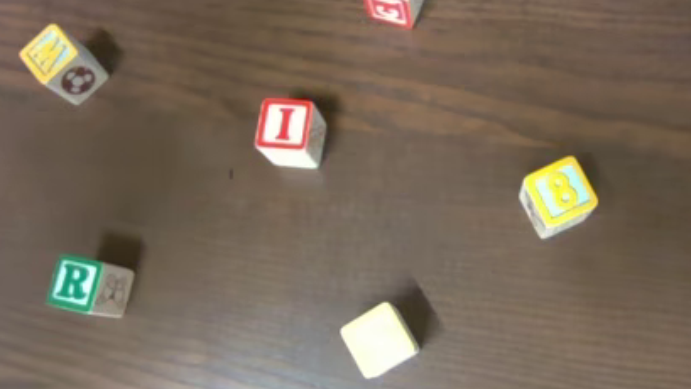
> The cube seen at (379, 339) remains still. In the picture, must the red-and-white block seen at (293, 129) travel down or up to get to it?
down
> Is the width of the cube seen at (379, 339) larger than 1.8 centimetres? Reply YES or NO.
YES.
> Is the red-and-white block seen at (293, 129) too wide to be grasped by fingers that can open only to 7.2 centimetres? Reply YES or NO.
NO.
